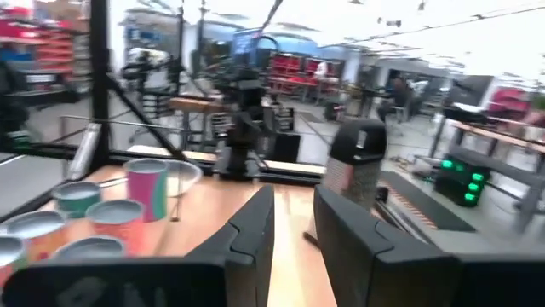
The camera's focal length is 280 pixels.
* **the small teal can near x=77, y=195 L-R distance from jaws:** Left by 31.4 centimeters.
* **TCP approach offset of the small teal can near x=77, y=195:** 27.8 centimeters.
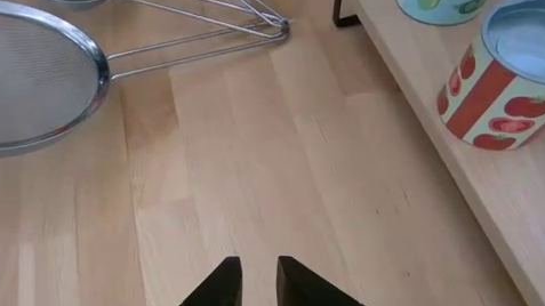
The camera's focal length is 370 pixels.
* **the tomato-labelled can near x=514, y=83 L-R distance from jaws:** Right by 13.6 centimeters.
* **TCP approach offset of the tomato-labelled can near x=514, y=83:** 9.7 centimeters.
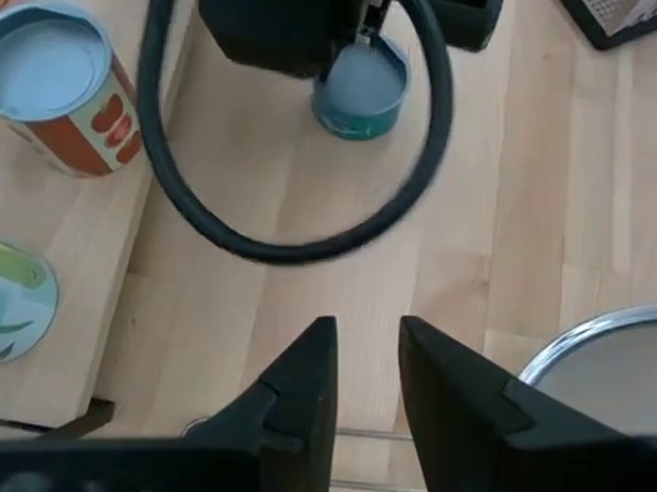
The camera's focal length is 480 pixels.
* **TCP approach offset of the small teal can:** 22.0 centimeters.
